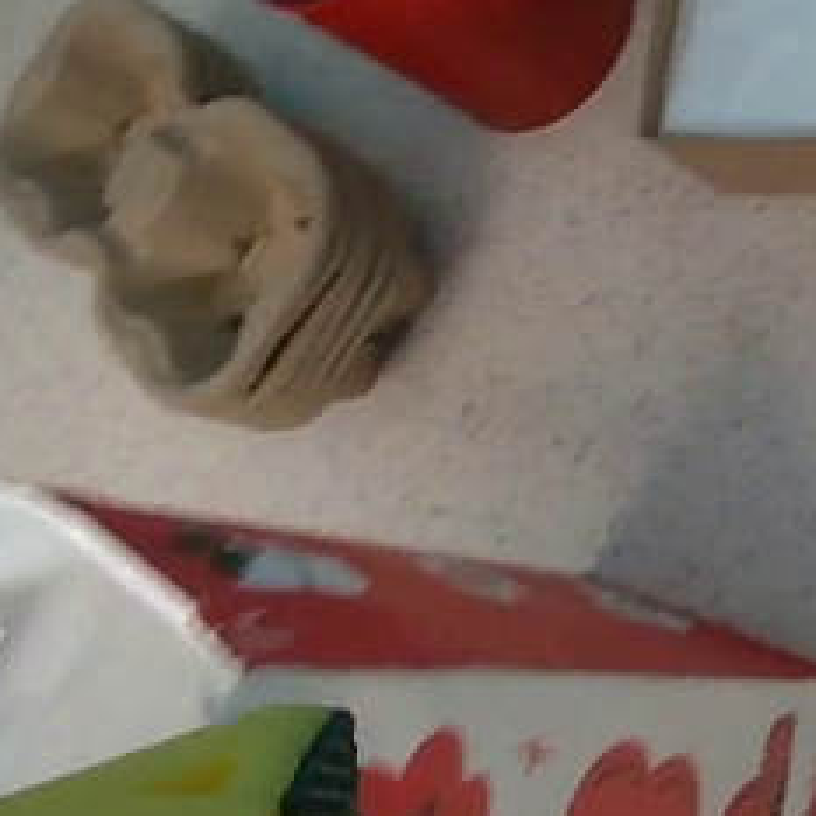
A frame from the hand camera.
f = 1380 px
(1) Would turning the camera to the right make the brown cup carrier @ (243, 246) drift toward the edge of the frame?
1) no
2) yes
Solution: 2)
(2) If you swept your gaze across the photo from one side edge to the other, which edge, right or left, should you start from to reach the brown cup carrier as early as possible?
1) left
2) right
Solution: 1)
